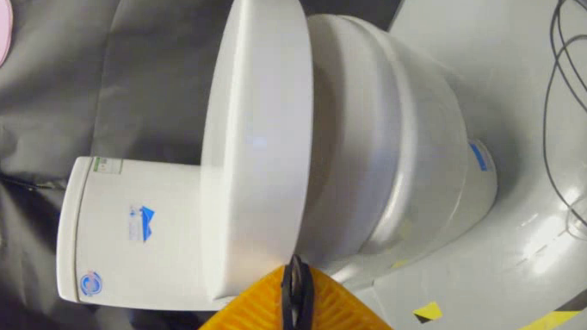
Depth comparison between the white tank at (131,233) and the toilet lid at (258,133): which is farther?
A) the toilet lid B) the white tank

B

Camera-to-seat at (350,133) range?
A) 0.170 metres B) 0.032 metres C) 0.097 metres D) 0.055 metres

A

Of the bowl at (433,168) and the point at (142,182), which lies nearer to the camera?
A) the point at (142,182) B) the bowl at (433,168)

B

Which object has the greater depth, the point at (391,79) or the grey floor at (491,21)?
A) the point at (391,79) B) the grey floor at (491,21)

B

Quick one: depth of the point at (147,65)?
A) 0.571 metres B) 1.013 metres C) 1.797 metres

A

